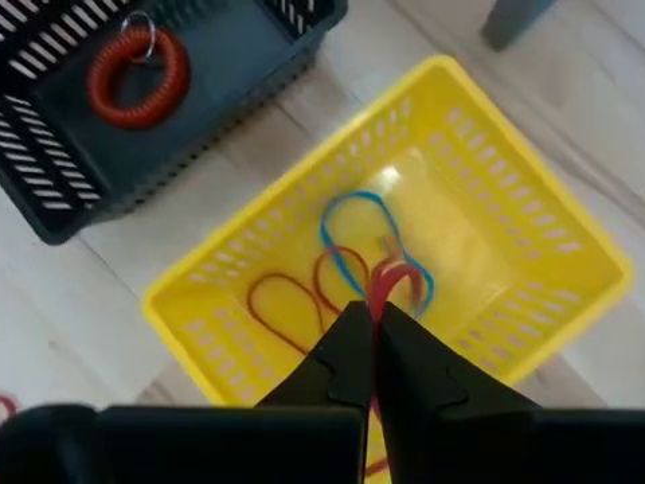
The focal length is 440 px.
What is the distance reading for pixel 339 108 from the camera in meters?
0.23

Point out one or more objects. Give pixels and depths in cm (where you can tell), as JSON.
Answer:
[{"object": "yellow bin", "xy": [570, 303], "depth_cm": 16.8}, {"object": "red band", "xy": [394, 281]}]

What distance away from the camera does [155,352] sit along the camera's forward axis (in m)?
0.22

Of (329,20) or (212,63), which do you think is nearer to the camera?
(329,20)

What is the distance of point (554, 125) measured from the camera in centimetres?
21.7

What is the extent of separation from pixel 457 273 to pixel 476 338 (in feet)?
0.11

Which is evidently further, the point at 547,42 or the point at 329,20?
the point at 547,42

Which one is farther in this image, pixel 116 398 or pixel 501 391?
pixel 116 398

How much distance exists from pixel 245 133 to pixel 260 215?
0.07 m

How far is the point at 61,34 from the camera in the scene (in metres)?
0.22

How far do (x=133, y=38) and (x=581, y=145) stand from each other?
234 mm

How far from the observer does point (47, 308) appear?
0.23 m

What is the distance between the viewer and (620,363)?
208 millimetres

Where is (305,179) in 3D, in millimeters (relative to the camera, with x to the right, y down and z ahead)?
(-7, -25, 172)

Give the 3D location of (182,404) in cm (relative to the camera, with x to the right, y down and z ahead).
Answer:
(-7.2, 8.3, 22.2)

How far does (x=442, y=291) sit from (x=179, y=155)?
0.451 feet

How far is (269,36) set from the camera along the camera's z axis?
0.749 feet

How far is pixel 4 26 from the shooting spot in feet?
0.66
